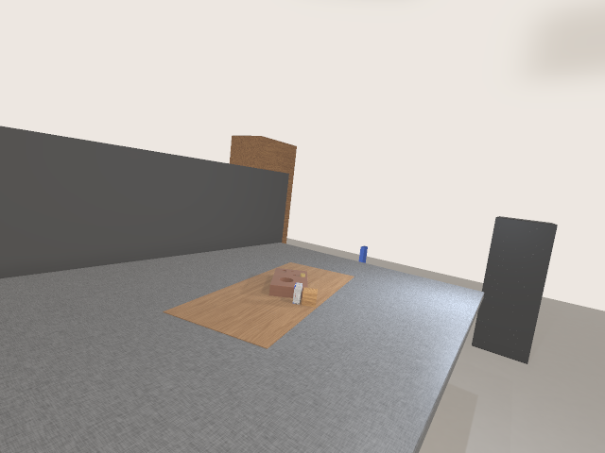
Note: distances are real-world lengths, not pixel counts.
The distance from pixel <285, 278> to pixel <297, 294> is 13.8 cm.
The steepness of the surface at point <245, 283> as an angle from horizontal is 1 degree.
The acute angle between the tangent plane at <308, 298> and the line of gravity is 0 degrees.
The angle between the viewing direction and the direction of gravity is 83 degrees.
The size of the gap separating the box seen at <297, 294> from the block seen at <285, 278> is 2.0 cm.
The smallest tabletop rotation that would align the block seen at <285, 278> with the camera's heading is 0 degrees.
